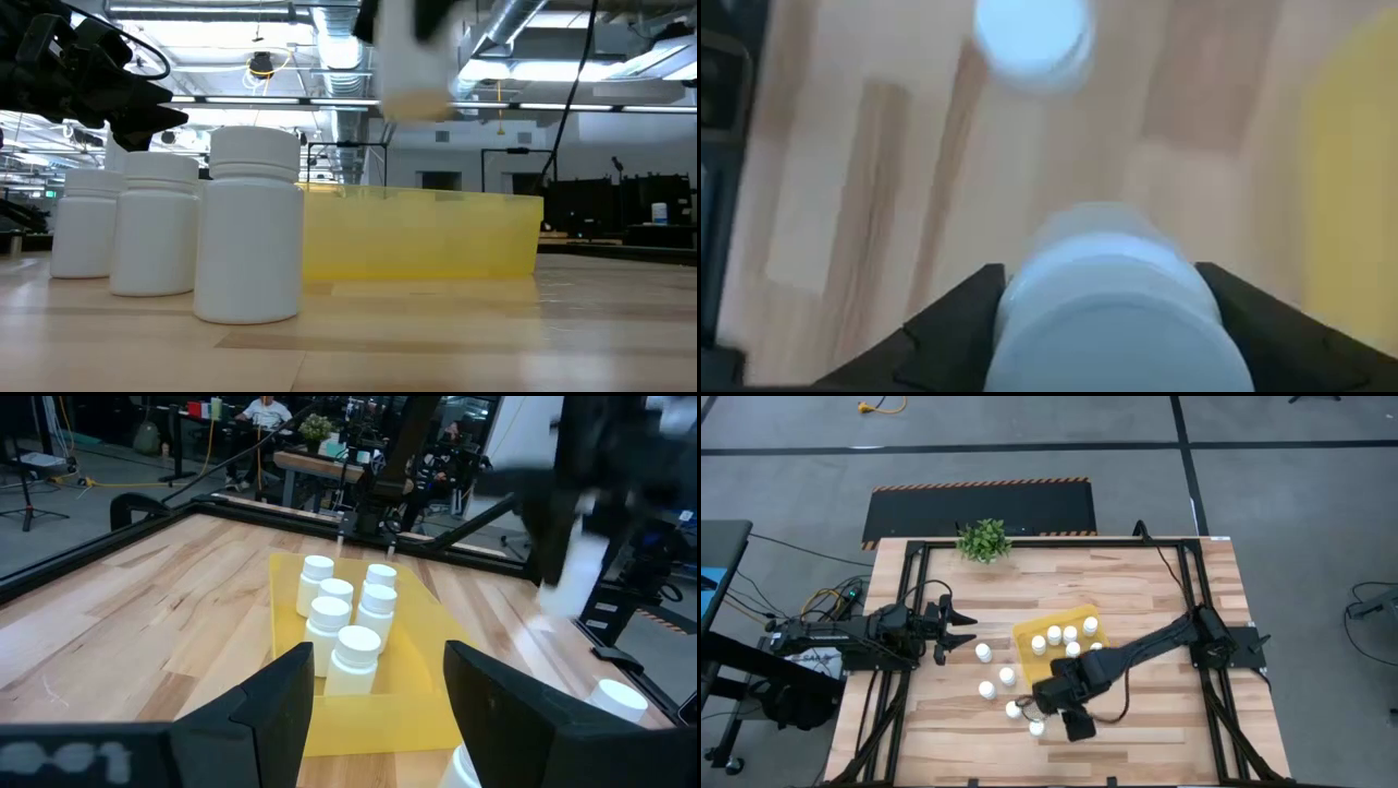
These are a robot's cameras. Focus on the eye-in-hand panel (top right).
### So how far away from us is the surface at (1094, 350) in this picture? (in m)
The depth is 0.064 m.

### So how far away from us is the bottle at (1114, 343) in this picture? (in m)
The depth is 0.064 m.

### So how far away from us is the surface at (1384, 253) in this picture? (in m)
The depth is 0.224 m.

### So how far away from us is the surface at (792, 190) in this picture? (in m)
The depth is 0.254 m.

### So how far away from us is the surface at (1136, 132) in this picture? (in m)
The depth is 0.232 m.

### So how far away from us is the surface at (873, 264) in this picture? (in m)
The depth is 0.253 m.

